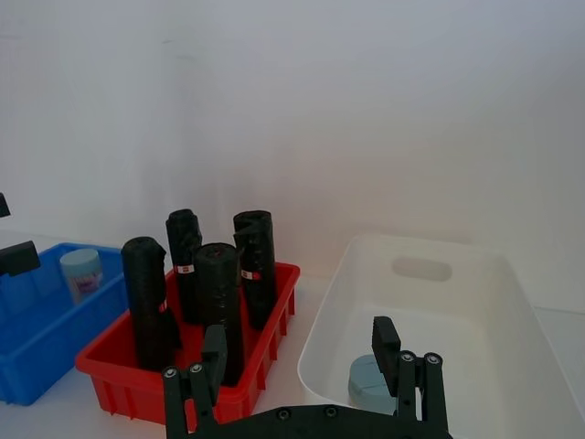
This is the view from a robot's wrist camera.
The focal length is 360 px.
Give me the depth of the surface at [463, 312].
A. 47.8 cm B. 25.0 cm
A
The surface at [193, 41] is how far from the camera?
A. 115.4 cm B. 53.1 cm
B
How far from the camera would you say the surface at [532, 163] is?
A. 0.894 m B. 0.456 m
B
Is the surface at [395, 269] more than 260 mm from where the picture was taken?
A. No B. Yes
B
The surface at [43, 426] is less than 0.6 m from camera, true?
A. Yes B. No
A
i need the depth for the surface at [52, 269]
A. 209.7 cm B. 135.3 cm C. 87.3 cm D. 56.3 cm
D
